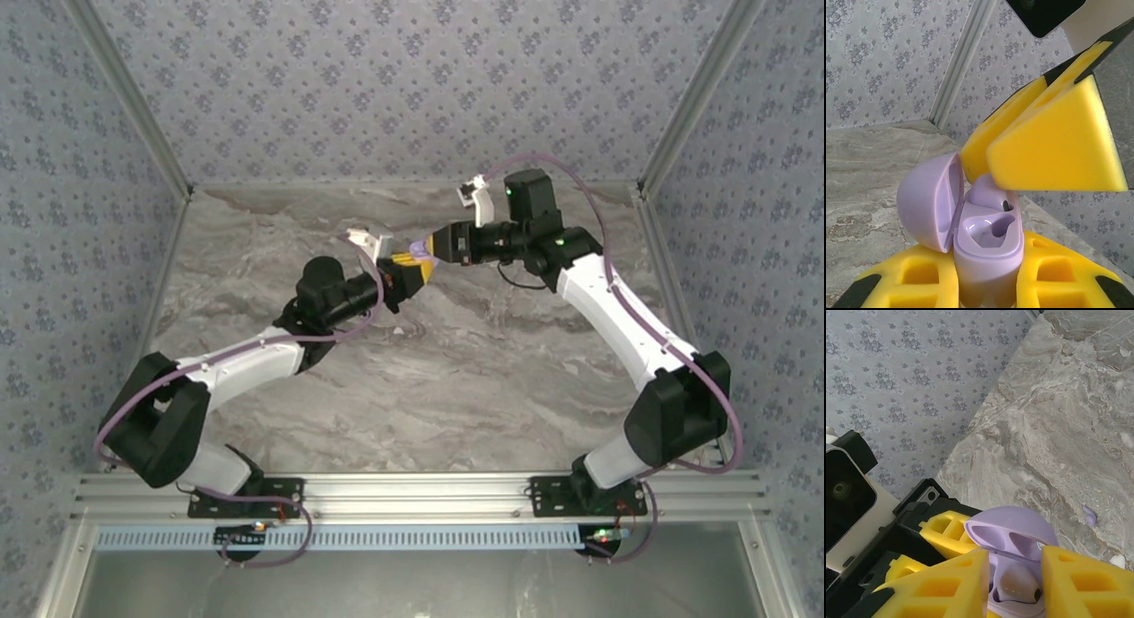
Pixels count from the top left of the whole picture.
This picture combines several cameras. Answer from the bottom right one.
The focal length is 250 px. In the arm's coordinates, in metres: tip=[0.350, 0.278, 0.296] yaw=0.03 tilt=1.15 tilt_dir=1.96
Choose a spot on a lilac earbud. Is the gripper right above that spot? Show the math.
Lilac earbud: at (1017, 585)
Where the gripper would land: (1030, 563)
Error right in the picture ≈ -0.005 m
Error up in the picture ≈ -0.008 m
Picture right, in the arm's axes = (cos(yaw), sin(yaw)) = (cos(0.03), sin(0.03)) = (1.000, 0.030)
Picture up, in the arm's axes = (-sin(yaw), cos(yaw)) = (-0.030, 1.000)
Move = error right × picture right + error up × picture up = -0.005 × (1.000, 0.030) + (-0.008) × (-0.030, 1.000) = (-0.005, -0.008) m
Goal = tip + move = (0.350, 0.278) + (-0.005, -0.008) = (0.345, 0.270) m
Distance to move = √((-0.005)² + (-0.008)²) = 0.009 m
Lined up (within 0.02 m)? 0.009 < 0.02, so yes
